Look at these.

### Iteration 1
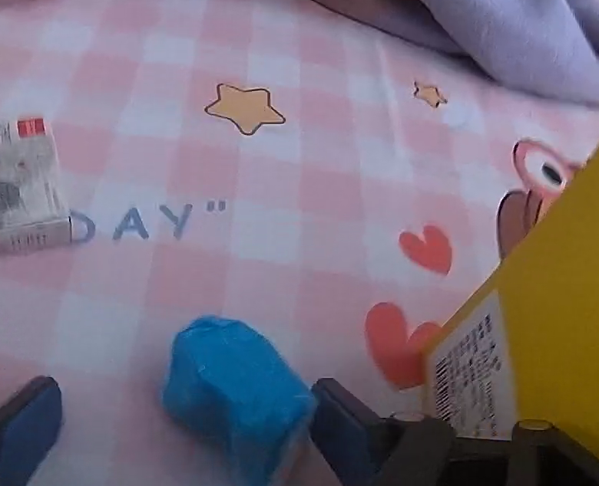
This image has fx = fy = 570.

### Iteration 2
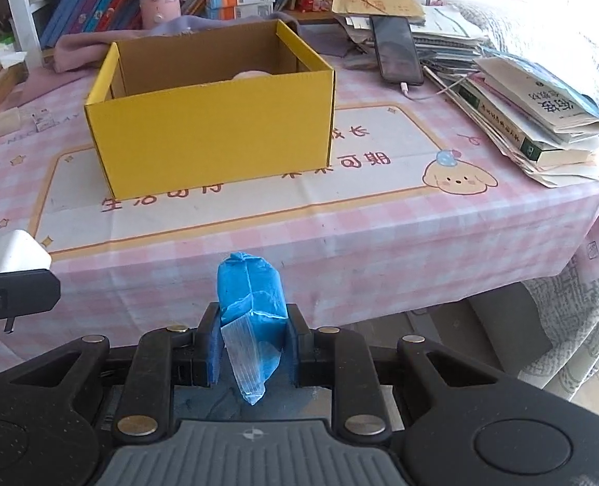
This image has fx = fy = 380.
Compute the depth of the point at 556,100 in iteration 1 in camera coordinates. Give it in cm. about 35.4 cm
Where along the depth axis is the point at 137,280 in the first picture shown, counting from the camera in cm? about 18.8 cm
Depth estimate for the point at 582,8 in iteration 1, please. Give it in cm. about 32.9 cm
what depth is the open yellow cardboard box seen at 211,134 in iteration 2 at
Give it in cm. about 36.4 cm
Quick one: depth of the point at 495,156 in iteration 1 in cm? about 29.0 cm
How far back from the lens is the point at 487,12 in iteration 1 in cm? about 29.5 cm
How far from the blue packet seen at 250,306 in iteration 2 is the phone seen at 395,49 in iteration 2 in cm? about 63.2 cm
